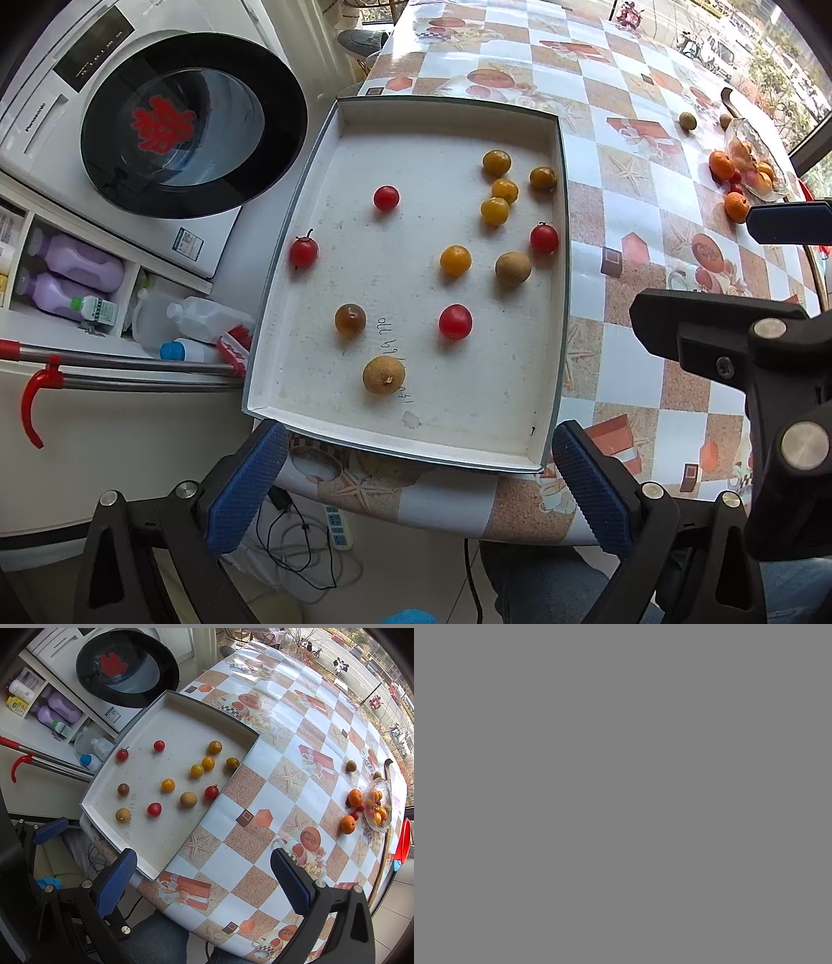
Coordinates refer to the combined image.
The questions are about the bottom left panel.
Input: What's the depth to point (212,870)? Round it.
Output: That's 25 cm.
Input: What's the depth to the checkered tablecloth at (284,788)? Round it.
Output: That's 25 cm.
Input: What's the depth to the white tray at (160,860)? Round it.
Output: That's 25 cm.
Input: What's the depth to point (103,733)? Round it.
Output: That's 81 cm.
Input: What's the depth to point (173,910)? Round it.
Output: That's 24 cm.
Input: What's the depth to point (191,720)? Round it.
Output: That's 27 cm.
